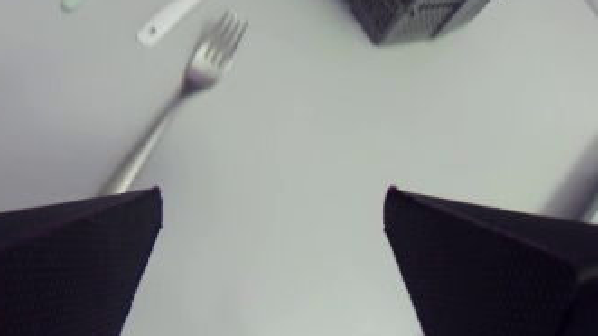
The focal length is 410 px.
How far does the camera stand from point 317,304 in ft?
0.797

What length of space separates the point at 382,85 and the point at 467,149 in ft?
0.296

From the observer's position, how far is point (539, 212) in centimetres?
32.6

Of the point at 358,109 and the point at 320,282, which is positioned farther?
the point at 358,109

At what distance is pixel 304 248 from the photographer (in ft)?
0.831

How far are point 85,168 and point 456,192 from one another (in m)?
0.262

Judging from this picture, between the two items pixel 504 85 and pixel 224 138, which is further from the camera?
pixel 504 85

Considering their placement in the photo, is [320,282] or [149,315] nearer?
[149,315]

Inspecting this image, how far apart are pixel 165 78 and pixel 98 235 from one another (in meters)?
0.212

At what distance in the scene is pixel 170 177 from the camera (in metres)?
0.243

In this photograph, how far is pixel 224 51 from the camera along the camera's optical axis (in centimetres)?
27.9

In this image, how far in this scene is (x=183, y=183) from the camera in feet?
0.801

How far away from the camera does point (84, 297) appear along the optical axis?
0.067 metres

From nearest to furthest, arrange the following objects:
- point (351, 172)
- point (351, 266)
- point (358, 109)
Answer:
1. point (351, 266)
2. point (351, 172)
3. point (358, 109)

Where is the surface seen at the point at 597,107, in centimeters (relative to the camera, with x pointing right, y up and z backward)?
(38.6, 5.8, -42.5)

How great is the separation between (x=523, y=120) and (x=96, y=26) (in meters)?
0.388

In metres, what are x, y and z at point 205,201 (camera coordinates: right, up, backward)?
(-0.056, -0.021, -0.244)

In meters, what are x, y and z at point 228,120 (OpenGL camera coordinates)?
(-0.047, 0.031, -0.268)

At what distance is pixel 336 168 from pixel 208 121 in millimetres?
92

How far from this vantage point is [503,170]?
12.94 inches

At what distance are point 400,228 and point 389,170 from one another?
7.67 inches

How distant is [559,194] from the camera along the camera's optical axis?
343mm

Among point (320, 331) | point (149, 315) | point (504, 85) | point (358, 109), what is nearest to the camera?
point (149, 315)
